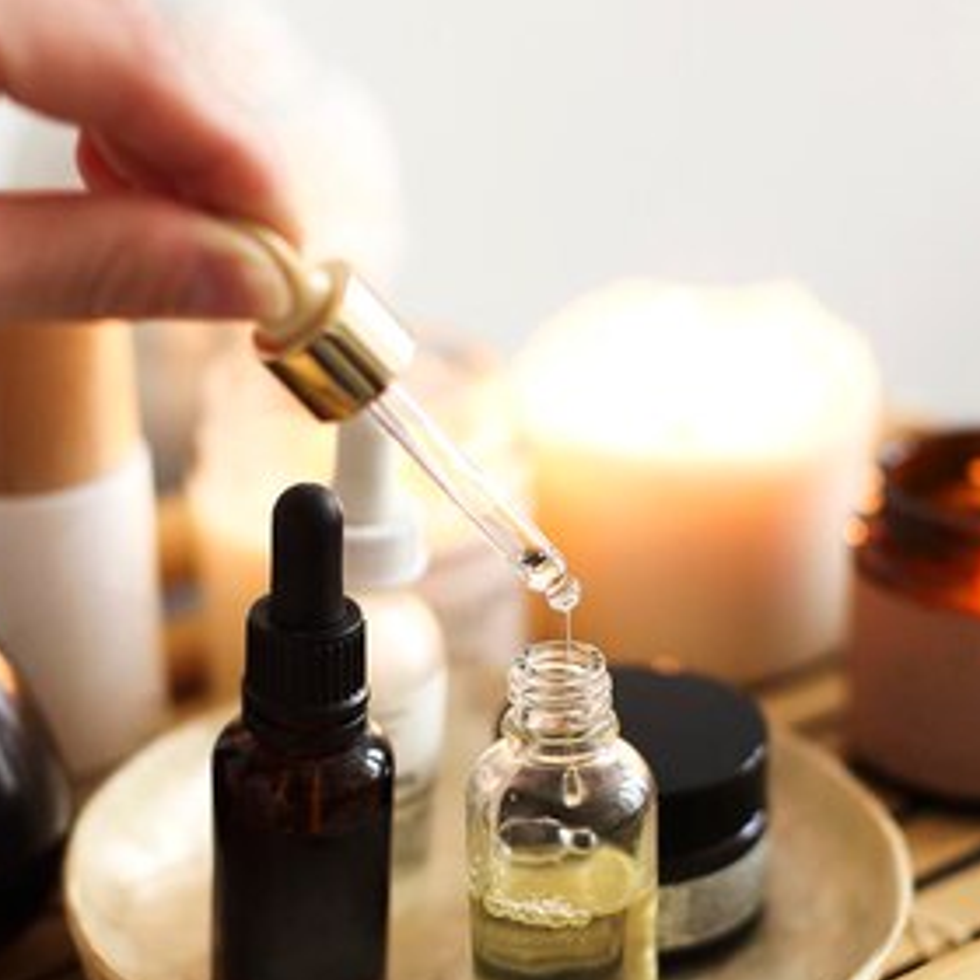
Test: the lit candle at <701, 467> width greater than 5cm? Answer yes or no.
yes
Measure longest side of the white bottle at <393, 624>. No need to be exact.
8cm
